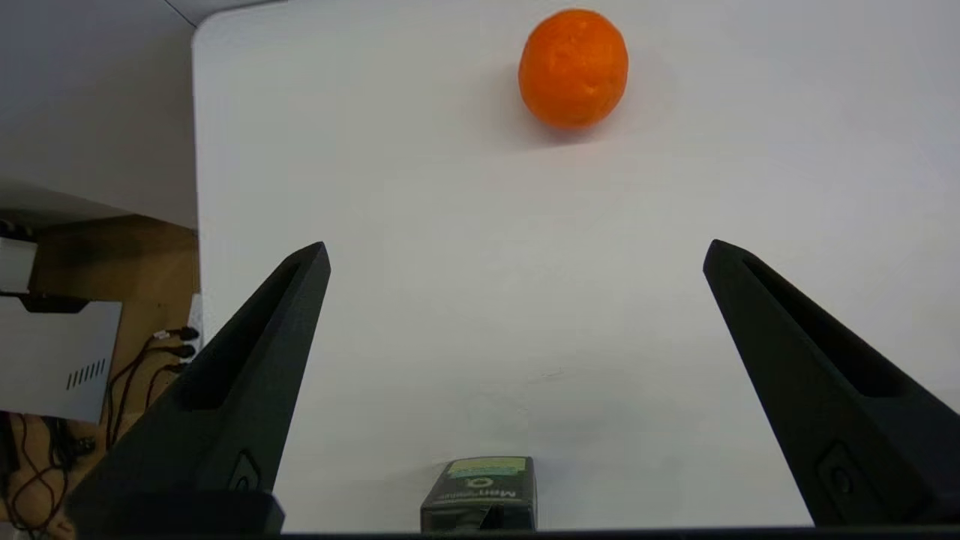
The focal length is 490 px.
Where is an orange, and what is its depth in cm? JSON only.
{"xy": [574, 62], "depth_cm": 30.6}
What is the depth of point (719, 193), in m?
0.359
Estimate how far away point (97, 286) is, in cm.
122.1
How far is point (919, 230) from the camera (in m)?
0.342
